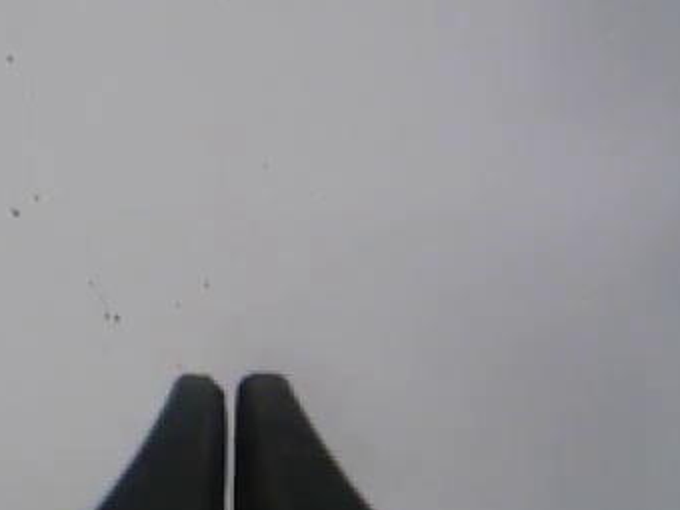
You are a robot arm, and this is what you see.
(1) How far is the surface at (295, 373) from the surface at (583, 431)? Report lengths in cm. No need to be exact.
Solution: It comes to 17 centimeters.
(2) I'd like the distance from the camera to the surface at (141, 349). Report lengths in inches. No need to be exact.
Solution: About 26 inches.
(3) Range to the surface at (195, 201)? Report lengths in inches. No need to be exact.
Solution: It's 25 inches away.
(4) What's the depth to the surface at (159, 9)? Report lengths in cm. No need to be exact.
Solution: Its depth is about 62 centimeters.
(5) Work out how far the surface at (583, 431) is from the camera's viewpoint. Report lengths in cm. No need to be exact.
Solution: Estimated at 59 centimeters.
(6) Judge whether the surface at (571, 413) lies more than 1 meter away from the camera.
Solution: No
